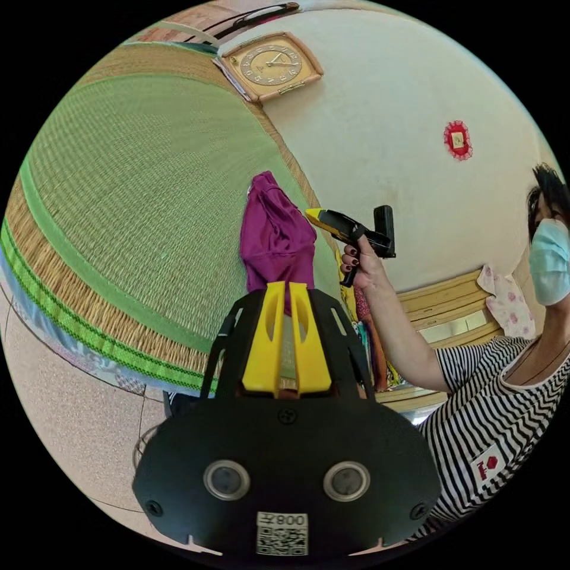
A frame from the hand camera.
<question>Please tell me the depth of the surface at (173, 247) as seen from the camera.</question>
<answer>16 cm</answer>
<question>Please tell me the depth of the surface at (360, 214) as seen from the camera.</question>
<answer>114 cm</answer>
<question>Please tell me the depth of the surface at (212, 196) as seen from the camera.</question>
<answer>24 cm</answer>
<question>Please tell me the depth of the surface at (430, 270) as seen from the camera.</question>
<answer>144 cm</answer>
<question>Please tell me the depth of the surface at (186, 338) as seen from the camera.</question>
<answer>15 cm</answer>
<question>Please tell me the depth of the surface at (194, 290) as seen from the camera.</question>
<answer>18 cm</answer>
